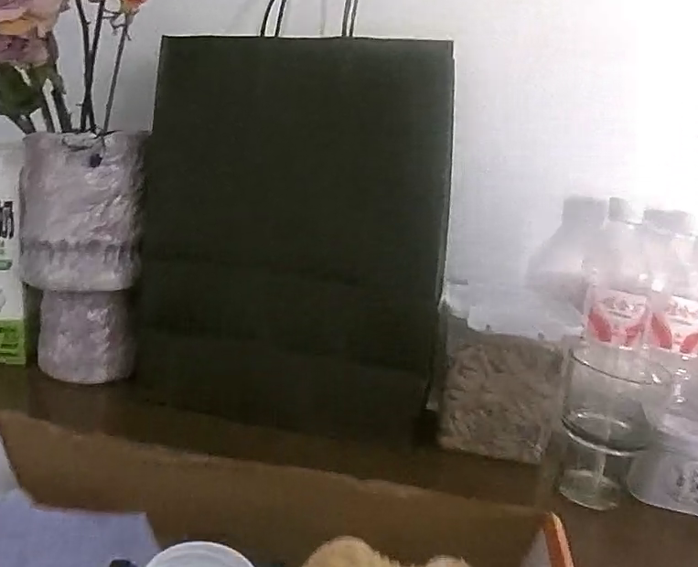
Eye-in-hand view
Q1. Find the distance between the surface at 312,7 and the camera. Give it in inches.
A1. 24.7 inches

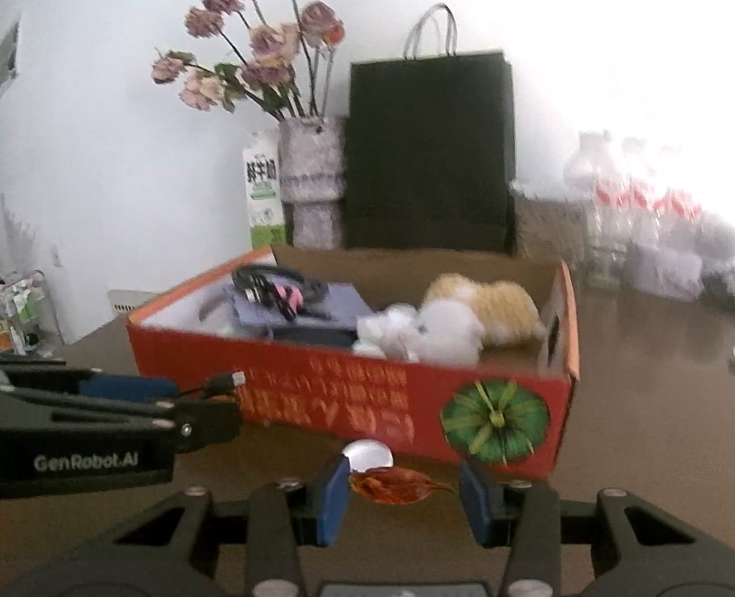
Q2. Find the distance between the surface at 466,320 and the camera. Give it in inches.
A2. 13.0 inches

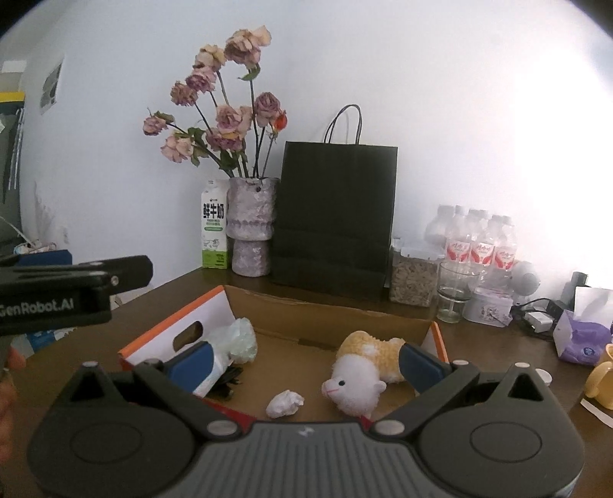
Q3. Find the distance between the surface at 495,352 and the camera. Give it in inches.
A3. 16.5 inches

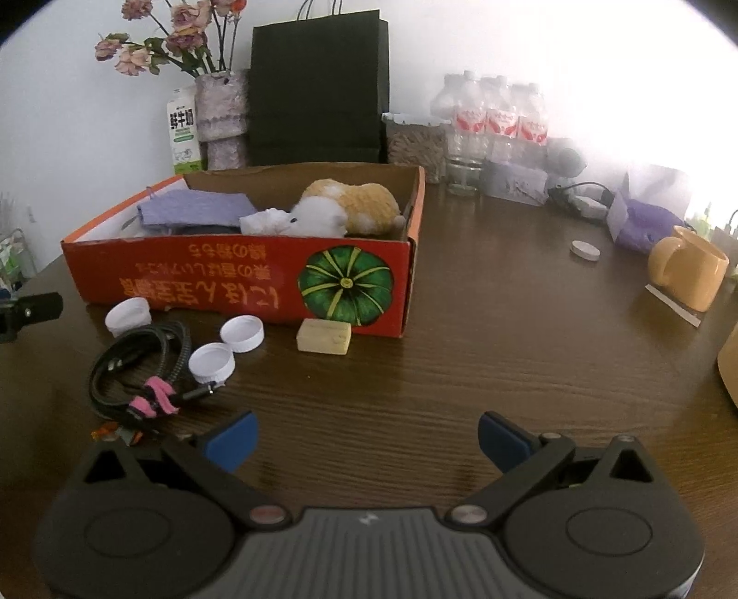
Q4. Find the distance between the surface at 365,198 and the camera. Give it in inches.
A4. 12.9 inches

